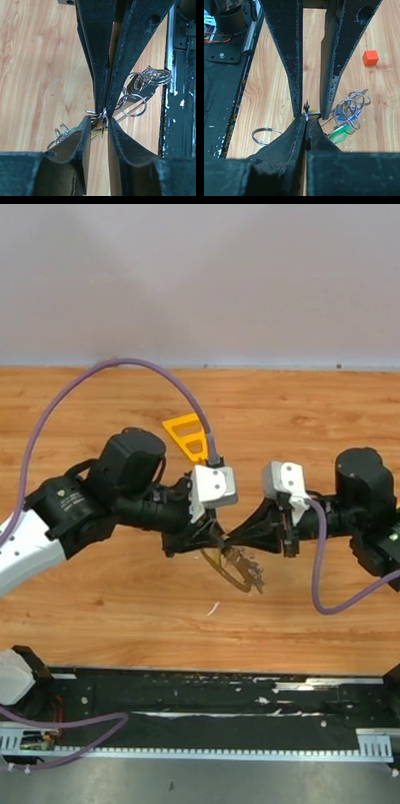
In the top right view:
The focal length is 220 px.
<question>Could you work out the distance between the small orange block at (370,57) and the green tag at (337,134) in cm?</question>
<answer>The small orange block at (370,57) and the green tag at (337,134) are 18.1 centimetres apart.</answer>
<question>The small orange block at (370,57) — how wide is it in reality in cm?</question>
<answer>For the small orange block at (370,57), the width is 3.5 centimetres.</answer>
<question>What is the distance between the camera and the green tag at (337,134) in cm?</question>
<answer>The distance between the camera and the green tag at (337,134) comes out to 39.9 centimetres.</answer>
